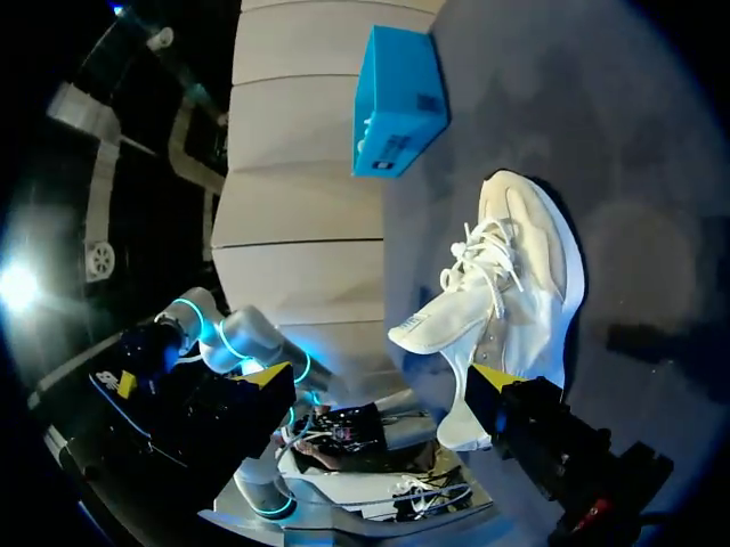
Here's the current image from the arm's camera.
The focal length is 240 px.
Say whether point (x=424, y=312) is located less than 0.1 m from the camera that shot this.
no
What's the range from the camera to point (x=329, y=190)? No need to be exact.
Close to 1.7 m.
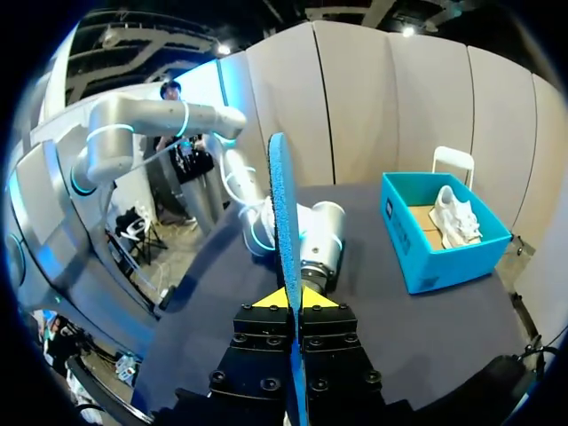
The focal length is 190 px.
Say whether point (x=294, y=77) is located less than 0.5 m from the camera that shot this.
no
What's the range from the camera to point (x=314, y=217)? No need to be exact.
Close to 0.4 m.
